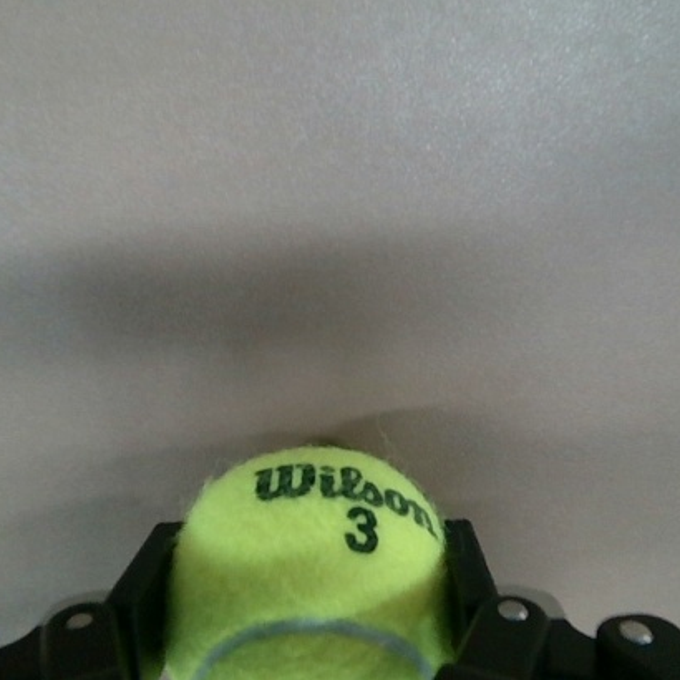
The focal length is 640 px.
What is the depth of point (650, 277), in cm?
16.0
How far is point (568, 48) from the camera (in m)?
0.15
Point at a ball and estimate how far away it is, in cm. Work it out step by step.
Position in the image: (312, 551)
Edge pixels: (171, 577), (445, 577)
Span in the image = 445 − 171 = 274 px
Physical span ≈ 5.6 cm
Distance from the camera = focal length × physical span / span in the image = 640 × 5.6 / 274 = 13.1 cm
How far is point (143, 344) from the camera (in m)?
0.17
